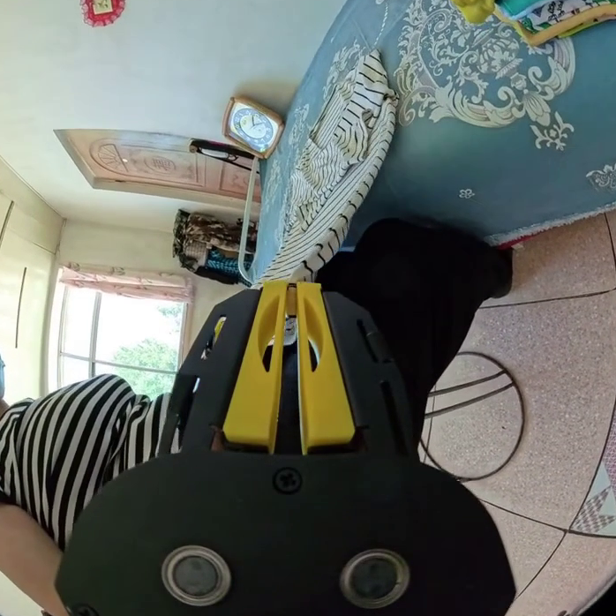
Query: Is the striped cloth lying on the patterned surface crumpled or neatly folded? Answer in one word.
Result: Crumpled
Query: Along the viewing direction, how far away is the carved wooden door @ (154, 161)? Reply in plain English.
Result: Around 6.3 ft.
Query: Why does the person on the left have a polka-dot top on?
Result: The person's top isn't polka-dot; it has black and white stripes.
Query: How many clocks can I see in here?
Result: There is one clock in view.
